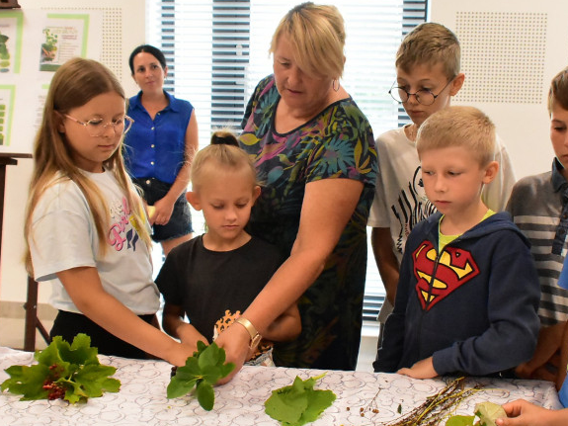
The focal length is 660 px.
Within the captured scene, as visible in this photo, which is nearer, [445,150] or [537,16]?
[445,150]

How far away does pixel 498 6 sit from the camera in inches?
155

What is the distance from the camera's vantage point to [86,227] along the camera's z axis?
177cm

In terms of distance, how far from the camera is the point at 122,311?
1732mm

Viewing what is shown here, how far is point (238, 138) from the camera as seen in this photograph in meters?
2.16

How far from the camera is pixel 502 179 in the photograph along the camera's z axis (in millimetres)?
2248

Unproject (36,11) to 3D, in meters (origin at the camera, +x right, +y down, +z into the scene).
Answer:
(-1.25, -1.02, 3.34)

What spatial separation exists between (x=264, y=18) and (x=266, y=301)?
3.31 m

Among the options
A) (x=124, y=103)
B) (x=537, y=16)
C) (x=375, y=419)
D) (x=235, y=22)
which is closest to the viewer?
(x=375, y=419)

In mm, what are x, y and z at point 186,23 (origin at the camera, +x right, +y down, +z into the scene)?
(-698, -1355, 4693)

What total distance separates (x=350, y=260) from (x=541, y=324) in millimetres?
592

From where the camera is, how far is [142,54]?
411 cm

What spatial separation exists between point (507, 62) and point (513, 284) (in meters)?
2.71

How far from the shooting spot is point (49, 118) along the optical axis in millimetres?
1893

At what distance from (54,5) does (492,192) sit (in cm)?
342

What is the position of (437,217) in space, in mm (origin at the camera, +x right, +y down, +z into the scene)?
(438, 14, 1872)

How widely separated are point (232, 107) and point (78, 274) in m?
3.19

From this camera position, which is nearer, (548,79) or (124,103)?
(124,103)

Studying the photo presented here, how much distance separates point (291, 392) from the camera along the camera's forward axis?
1.45 meters

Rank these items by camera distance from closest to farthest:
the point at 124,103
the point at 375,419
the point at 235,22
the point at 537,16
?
1. the point at 375,419
2. the point at 124,103
3. the point at 537,16
4. the point at 235,22

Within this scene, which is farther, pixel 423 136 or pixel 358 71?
pixel 358 71

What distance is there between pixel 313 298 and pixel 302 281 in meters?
0.24

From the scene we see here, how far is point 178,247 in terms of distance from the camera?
205 cm
